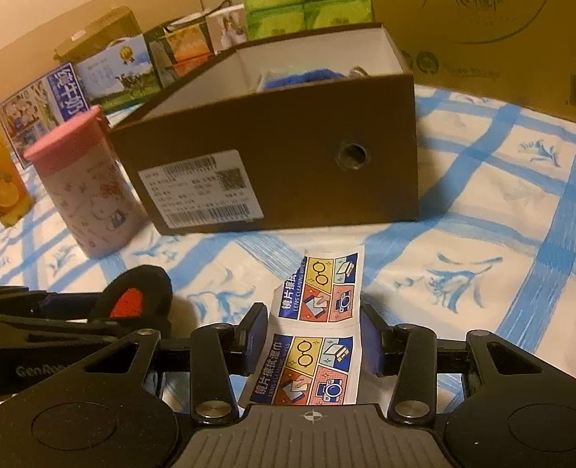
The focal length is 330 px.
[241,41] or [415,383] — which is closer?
[415,383]

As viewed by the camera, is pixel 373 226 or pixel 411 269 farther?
pixel 373 226

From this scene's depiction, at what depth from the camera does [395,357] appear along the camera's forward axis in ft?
0.30

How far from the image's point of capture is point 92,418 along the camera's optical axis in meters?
0.05

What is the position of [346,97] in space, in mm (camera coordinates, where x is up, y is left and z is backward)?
(87, -36, -201)

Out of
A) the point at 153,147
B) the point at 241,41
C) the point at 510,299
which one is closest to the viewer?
the point at 510,299

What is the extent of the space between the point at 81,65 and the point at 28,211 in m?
0.59

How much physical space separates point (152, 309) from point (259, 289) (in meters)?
0.08

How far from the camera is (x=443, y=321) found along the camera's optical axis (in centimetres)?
18.4

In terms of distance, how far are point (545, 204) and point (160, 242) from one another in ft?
1.17

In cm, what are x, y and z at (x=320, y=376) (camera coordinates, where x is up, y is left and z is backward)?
(-5.6, -1.2, -12.5)

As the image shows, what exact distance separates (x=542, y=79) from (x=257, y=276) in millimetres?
435

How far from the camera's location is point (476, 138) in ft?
1.08

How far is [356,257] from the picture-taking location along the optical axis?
0.16m

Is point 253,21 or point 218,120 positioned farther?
point 253,21

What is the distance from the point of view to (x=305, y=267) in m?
0.17

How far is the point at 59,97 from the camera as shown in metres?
0.79

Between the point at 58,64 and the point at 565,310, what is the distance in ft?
6.26

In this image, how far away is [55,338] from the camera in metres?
0.11

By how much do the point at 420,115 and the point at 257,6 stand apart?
1.362 feet

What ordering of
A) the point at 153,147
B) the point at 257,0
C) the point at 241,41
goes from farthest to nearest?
the point at 241,41, the point at 257,0, the point at 153,147

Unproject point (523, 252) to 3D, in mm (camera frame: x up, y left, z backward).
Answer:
(-14, -166, -198)

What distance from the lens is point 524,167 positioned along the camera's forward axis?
0.886 ft
